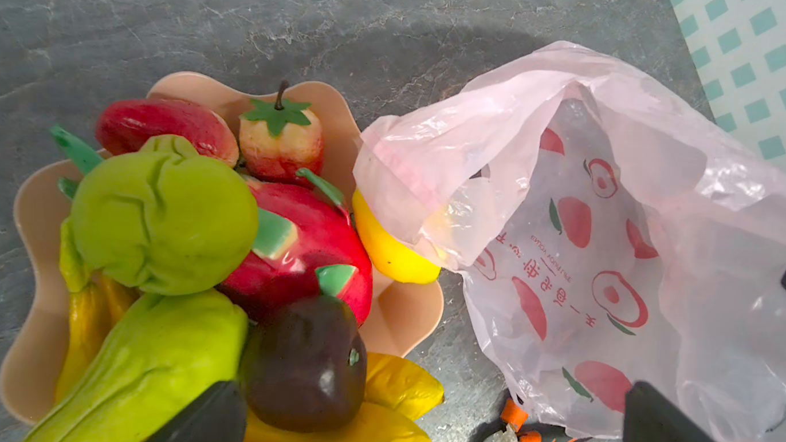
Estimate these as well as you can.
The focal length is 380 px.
Input: Could a small leftward step, from the camera's view, help line the gripper up with the red fruit at pixel <133, 121>?
A. yes
B. no
Output: A. yes
Input: Turn the image a quarter turn counterclockwise. Which of the lemon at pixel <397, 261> or the red apple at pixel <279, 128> would then be further right?
A. the lemon
B. the red apple
Output: A. the lemon
Input: If I drag the red apple straight toward the red fruit at pixel <133, 121>, which way does it move in the image, right or left?
A. left
B. right
Output: A. left
Input: Copying the photo's arrangement of the red apple and the lemon onto a shelf, which side would the red apple occupy, left or right?
A. left
B. right
Output: A. left
